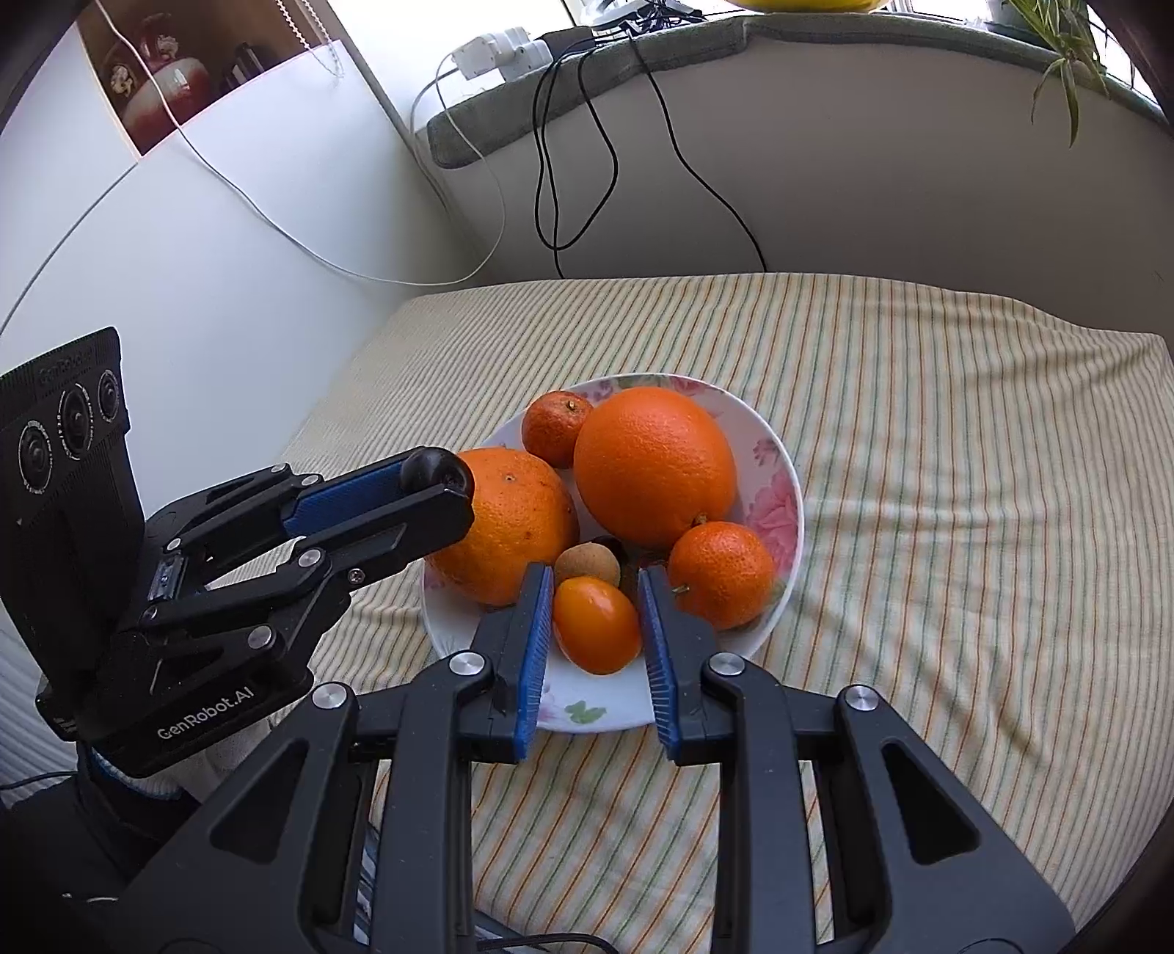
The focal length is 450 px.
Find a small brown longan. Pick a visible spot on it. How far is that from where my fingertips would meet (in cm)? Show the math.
Where the fingertips would meet: at (593, 587), depth ≈ 12.9 cm
Small brown longan: at (588, 563), depth ≈ 15.7 cm
Forward = object depth - fingertip depth = 15.7 - 12.9 = 2.8 cm
Right of the fingertips ≈ -0.2 cm
Down from the fingertips ≈ -0.1 cm
Total distance = sqrt(forward^2 + right^2 + down^2) = sqrt(2.8^2 + (-0.2)^2 + (-0.1)^2) = 2.8 cm
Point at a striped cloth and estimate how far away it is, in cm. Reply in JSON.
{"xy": [954, 514], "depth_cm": 15.2}
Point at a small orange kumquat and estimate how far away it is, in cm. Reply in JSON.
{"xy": [595, 624], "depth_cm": 11.6}
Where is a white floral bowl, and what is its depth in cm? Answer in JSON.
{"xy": [771, 448], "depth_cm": 17.9}
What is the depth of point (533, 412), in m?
0.215
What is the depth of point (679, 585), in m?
0.139
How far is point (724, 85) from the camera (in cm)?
27.6
